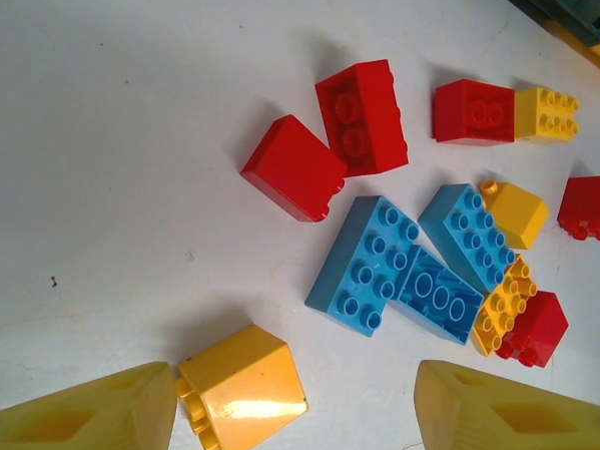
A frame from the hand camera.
**Question:** I need the approach-axis distance from the fingertips to the yellow lego.
**Answer:** 3.7 centimeters

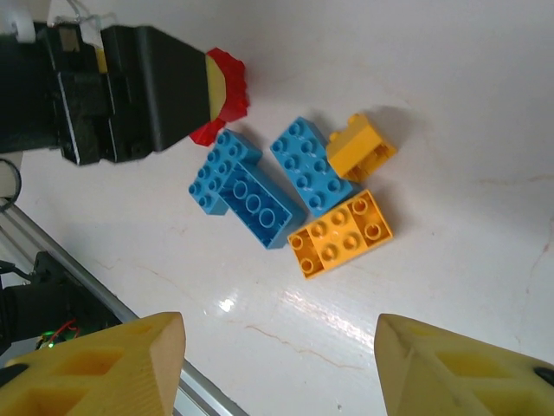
**Question:** I need the approach-axis distance from the fingertips to the orange brick.
**Answer:** 10.9 centimeters

